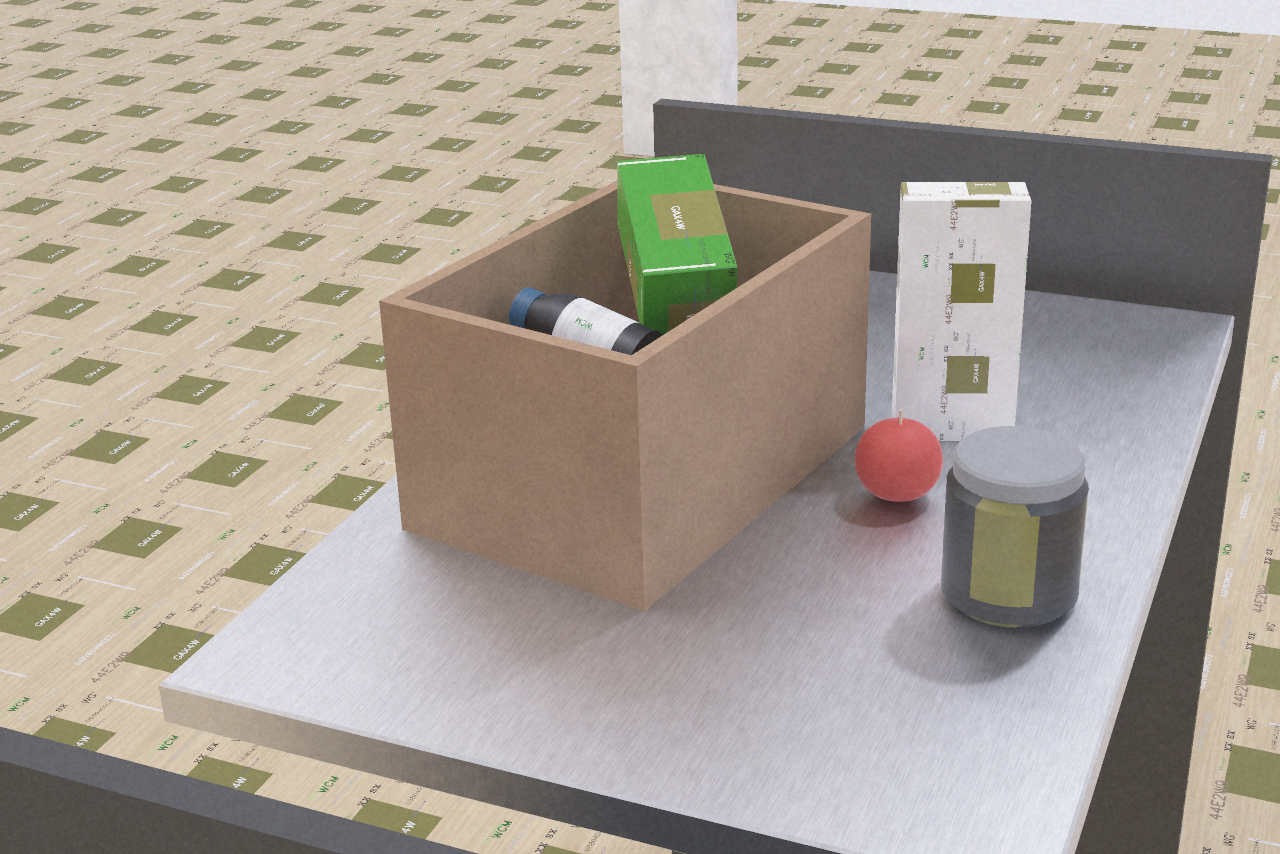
How far is the jar at x=1014, y=526 to the box at x=673, y=238?
1: 2.98 m 2: 0.31 m 3: 1.40 m 4: 0.66 m
2: 0.31 m
Which one's further back, the surface at x=123, y=411 or the box at x=673, y=238?
1: the box at x=673, y=238 2: the surface at x=123, y=411
2: the surface at x=123, y=411
How far away does the surface at x=615, y=563 sit from the point where this was shot?
1: 2.24 m 2: 1.13 m
2: 1.13 m
what depth is the surface at x=908, y=425 at
1: 1.23 m 2: 0.80 m
1: 1.23 m
Along the viewing direction, how far away is the jar at x=1014, y=526?
1: 1.07 m 2: 0.54 m 3: 2.11 m
1: 1.07 m
